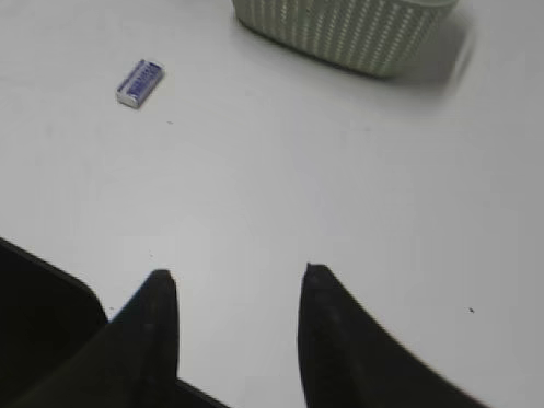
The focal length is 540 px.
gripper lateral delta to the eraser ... 7.8 cm left
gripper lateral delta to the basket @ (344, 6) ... 8.6 cm right
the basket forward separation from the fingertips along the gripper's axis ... 34.3 cm
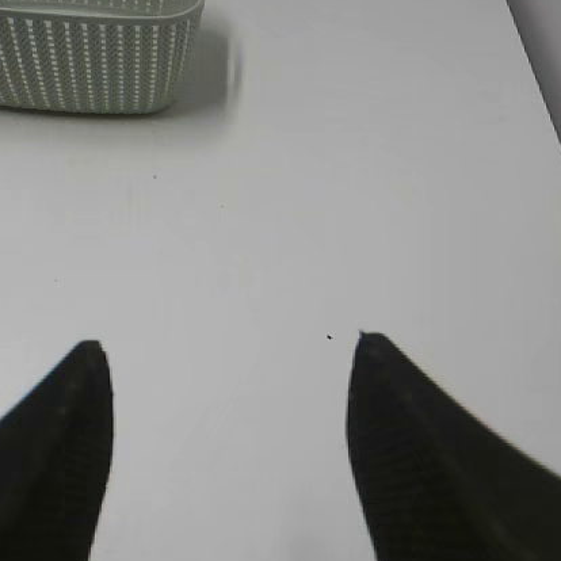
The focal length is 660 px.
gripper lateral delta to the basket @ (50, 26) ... 10.6 cm left
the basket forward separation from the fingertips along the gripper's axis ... 33.4 cm
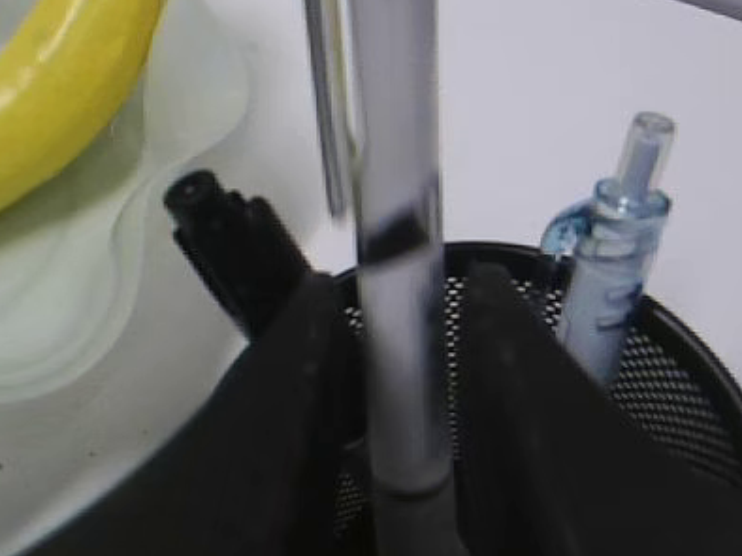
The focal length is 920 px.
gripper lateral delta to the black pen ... 2.3 cm left
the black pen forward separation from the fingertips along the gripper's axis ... 1.2 cm
